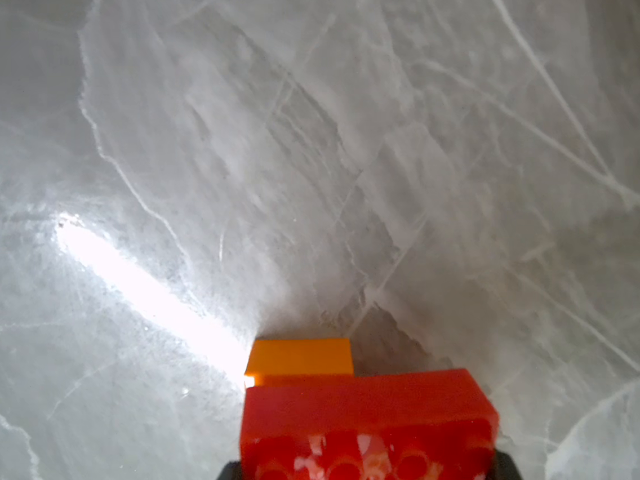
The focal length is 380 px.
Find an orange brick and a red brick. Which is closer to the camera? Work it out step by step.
Orange brick: at (301, 355), depth ≈ 11.8 cm
Red brick: at (364, 407), depth ≈ 9.6 cm
Depths: 9.6 < 11.8
Closer to the camera: red brick
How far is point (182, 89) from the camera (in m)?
0.103
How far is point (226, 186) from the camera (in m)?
0.111
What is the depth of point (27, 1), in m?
0.095
